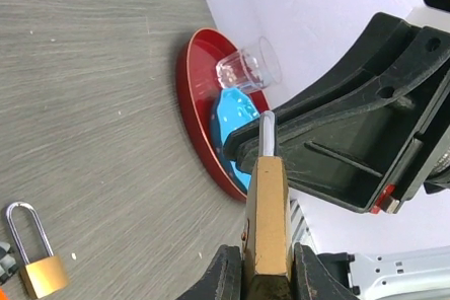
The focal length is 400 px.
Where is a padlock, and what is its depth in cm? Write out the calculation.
Position in the image: (45, 276)
Edge pixels: (15, 203), (51, 292)
Size in the image = √((51 - 15)² + (292 - 203)²) = 96 px
True size ≈ 7.3 cm
Depth = focal length × true size / size in the image = 400 × 7.3 / 96 = 30.4 cm
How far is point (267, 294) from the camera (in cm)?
11.5
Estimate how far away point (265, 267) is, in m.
0.11
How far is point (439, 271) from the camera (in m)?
0.54
